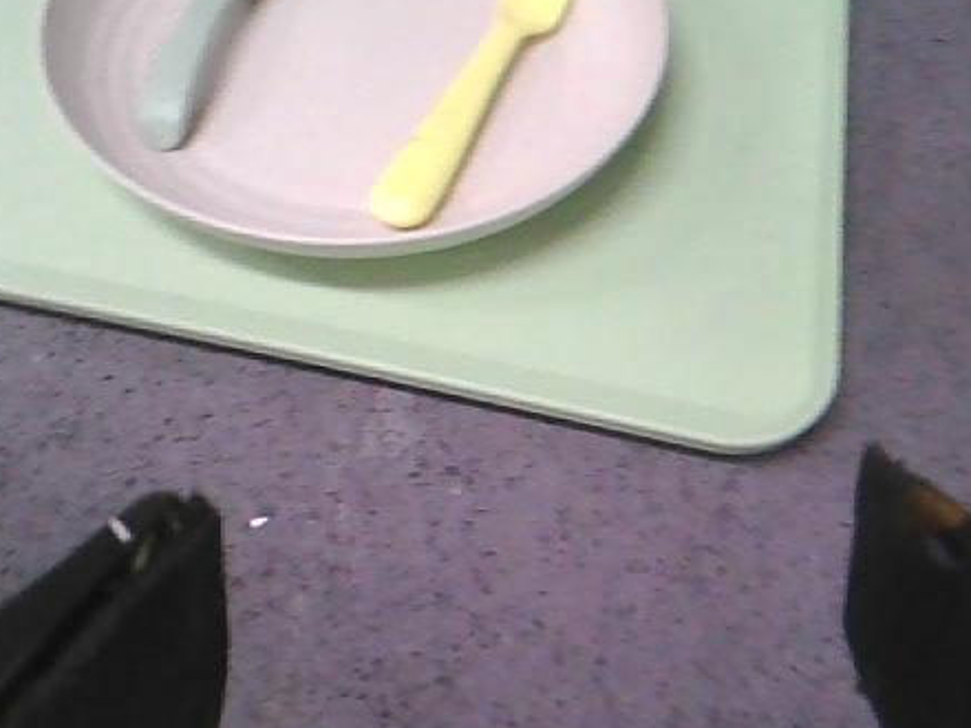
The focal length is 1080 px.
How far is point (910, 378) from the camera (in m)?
0.343
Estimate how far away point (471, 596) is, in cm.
29.6
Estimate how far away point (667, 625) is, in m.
0.293
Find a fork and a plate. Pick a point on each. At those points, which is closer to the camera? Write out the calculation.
Fork: at (413, 186), depth ≈ 37.0 cm
Plate: at (349, 47), depth ≈ 42.3 cm
Comparison: 37.0 < 42.3
Answer: fork
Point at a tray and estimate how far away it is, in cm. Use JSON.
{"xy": [663, 307], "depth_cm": 35.3}
